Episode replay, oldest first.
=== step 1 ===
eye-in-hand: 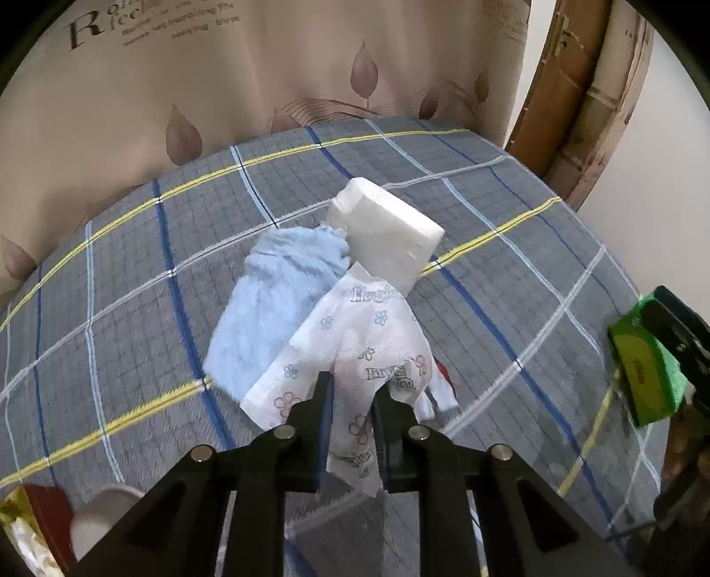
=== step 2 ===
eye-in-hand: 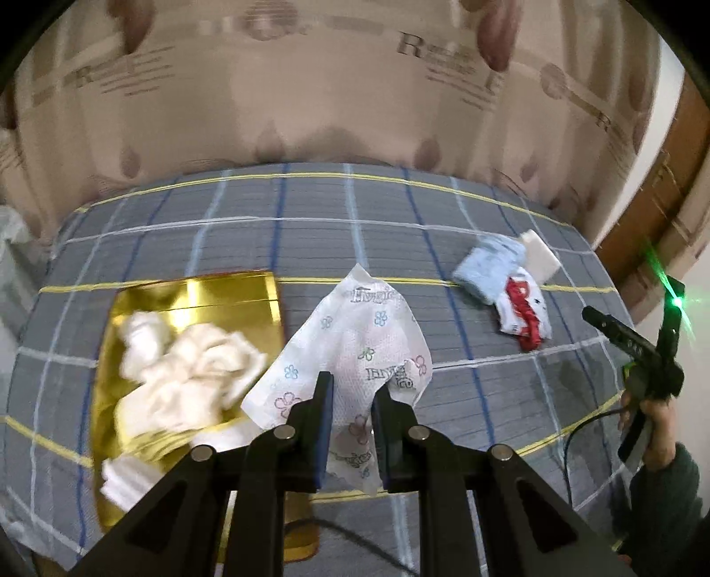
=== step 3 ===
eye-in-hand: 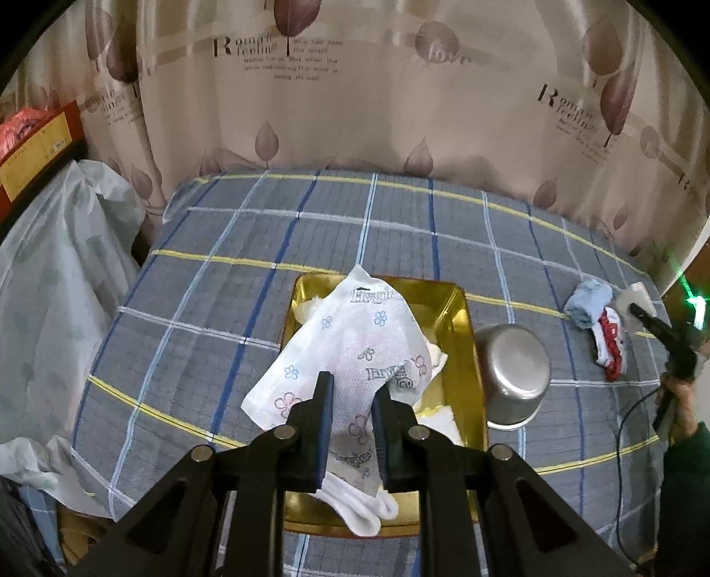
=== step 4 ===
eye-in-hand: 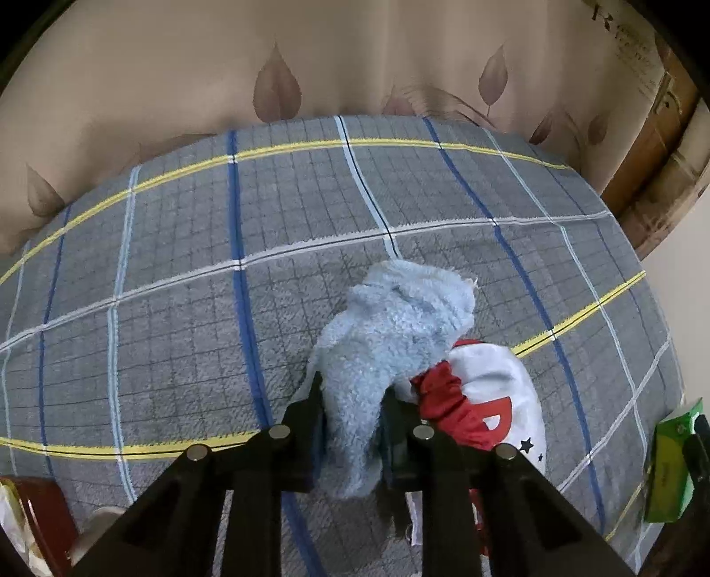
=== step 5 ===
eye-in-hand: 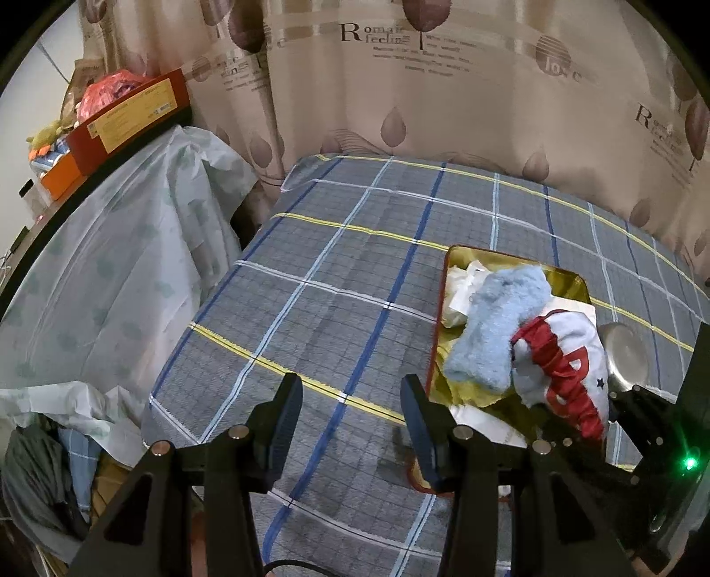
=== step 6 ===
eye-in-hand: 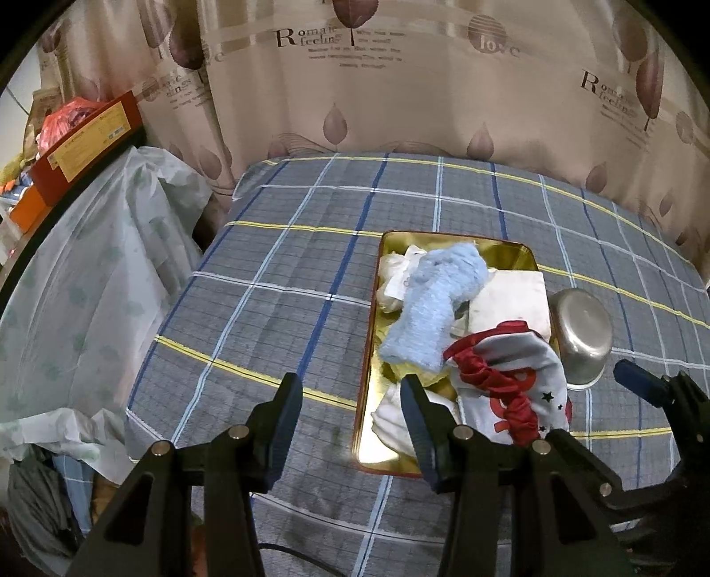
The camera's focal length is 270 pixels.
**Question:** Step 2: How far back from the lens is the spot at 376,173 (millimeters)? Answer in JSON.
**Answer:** {"estimate_mm": 431}

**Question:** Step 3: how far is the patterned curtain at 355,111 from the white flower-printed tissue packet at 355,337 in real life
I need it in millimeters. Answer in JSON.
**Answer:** {"estimate_mm": 411}

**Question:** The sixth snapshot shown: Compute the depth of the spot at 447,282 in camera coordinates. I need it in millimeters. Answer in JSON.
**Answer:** {"estimate_mm": 189}

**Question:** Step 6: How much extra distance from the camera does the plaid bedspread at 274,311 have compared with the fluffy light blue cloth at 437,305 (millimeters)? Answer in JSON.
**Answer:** {"estimate_mm": 118}

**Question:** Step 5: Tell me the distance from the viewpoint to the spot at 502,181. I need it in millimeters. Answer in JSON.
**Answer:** {"estimate_mm": 406}

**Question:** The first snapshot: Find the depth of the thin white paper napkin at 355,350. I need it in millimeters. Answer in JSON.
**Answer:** {"estimate_mm": 119}

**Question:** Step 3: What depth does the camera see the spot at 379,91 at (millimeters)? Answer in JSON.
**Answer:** {"estimate_mm": 324}

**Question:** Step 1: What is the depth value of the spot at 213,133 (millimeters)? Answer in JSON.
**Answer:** {"estimate_mm": 247}

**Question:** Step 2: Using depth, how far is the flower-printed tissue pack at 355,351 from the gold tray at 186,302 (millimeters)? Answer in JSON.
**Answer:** {"estimate_mm": 210}

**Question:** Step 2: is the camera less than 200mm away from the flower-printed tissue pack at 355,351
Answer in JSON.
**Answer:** {"estimate": true}

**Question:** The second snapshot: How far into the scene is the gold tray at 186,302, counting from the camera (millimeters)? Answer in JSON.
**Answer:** {"estimate_mm": 242}

